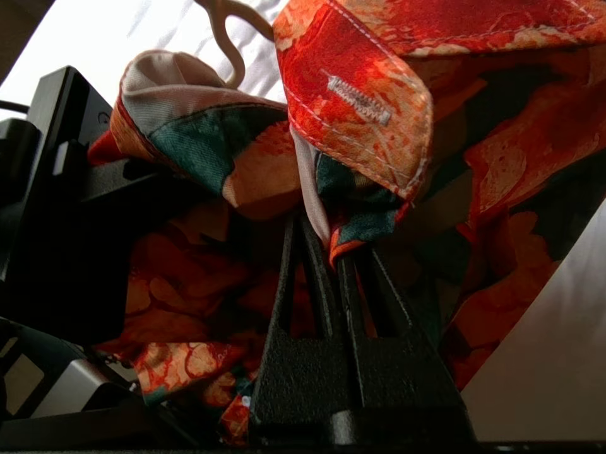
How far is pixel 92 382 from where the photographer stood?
500mm

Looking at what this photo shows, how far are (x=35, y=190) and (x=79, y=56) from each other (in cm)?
60.4

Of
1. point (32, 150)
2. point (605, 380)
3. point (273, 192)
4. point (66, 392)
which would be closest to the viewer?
point (273, 192)

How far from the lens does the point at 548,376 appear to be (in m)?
0.384

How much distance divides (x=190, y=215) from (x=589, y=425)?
412 mm

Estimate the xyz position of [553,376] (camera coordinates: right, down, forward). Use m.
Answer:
(0.236, 0.142, 0.383)

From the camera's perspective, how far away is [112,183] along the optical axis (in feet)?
0.469

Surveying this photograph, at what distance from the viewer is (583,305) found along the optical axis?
0.391m

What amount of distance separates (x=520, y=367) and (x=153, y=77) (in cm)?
41.3

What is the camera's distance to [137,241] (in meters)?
0.162

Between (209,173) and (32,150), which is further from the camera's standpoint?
(32,150)

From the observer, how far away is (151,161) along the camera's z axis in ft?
0.430

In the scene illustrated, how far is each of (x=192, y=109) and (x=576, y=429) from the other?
1.417 ft

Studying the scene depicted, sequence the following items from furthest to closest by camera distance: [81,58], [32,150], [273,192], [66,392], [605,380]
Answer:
[81,58]
[66,392]
[605,380]
[32,150]
[273,192]

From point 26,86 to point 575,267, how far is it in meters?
0.797

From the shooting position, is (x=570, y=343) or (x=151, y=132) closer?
(x=151, y=132)

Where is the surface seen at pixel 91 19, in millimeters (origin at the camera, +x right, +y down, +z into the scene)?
(-341, -335, 638)

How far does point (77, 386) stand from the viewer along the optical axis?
499 millimetres

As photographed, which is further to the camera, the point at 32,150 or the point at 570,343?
the point at 570,343

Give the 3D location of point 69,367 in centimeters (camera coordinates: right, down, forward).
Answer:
(-30.1, 18.2, 50.9)

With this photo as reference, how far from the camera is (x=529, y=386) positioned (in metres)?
0.386

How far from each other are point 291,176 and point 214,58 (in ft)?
1.710

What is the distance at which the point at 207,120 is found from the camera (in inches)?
4.71
